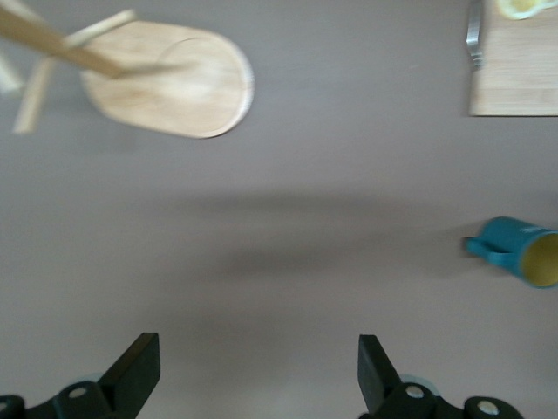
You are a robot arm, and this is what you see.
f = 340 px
How far to go forward till I'm level with the dark teal cup seen at (514, 244) in cm? Roughly is fine.
29

How far to the side of the end effector does the dark teal cup seen at (514, 244) lie in cm? Roughly is fine.
32 to the right

